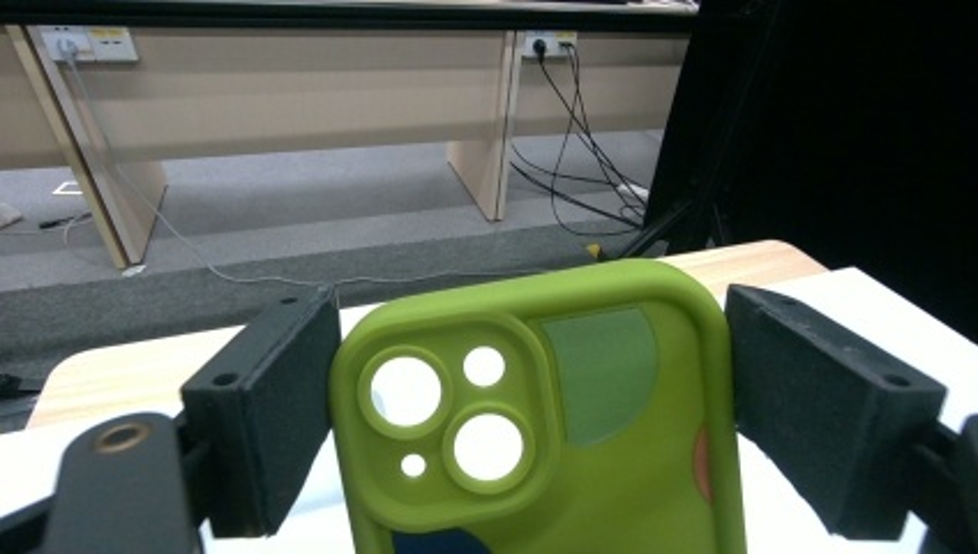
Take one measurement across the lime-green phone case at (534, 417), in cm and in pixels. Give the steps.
Physical size ≈ 7.1 cm
Opposite edges: (335, 434), (730, 402)
Apparent size = √((730 - 335)² + (434 - 402)²) = 396 px
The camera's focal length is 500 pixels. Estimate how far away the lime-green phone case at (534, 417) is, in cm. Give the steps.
Distance = focal length × physical size / apparent size = 500 × 7.1 / 396 = 9.0 cm
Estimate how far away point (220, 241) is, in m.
1.659
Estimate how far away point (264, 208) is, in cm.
185.1
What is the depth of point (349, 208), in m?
1.897
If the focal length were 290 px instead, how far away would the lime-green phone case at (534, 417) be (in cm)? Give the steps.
Distance = focal length × physical size / apparent size = 290 × 7.1 / 396 = 5.2 cm
